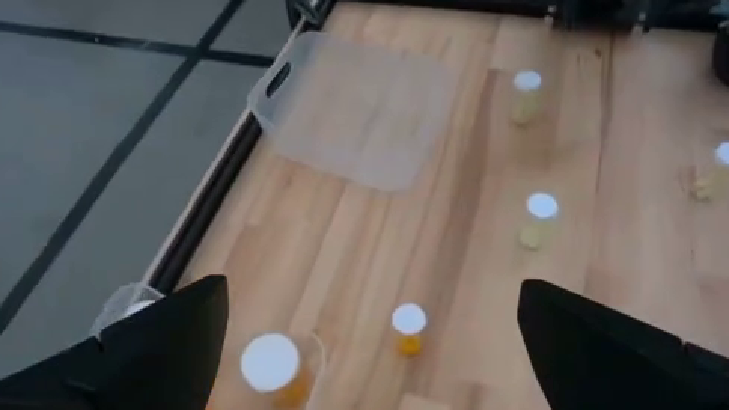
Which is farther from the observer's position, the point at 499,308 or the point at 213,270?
the point at 213,270

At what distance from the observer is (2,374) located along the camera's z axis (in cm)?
132.8

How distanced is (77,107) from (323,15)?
1665 mm

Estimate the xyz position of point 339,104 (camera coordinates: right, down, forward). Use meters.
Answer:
(-0.032, -0.125, 0.616)

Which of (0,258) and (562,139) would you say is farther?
(0,258)

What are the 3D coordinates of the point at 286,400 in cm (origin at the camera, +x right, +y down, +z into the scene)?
(-6.8, 17.0, 41.7)

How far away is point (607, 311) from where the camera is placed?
9.0cm

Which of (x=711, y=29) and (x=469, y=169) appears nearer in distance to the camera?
(x=469, y=169)

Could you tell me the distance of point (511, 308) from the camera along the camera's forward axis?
0.450m

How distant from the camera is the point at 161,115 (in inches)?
74.00

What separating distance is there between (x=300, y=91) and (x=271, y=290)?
0.896 feet

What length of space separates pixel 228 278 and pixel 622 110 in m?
0.481

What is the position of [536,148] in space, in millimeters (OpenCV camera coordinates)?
(192, -63, 557)

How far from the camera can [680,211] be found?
0.495 metres

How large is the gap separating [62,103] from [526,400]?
2.191 m

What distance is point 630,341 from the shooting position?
0.253 ft

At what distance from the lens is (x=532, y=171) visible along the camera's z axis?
539mm

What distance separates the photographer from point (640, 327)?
0.084m

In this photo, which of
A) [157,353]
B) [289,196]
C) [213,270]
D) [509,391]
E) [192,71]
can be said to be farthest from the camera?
[192,71]

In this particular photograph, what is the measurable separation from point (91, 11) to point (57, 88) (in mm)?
626

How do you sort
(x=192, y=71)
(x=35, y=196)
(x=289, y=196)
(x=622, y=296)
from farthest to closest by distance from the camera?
(x=192, y=71) > (x=35, y=196) > (x=289, y=196) > (x=622, y=296)

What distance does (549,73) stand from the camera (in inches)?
24.57

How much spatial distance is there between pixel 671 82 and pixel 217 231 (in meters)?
0.554
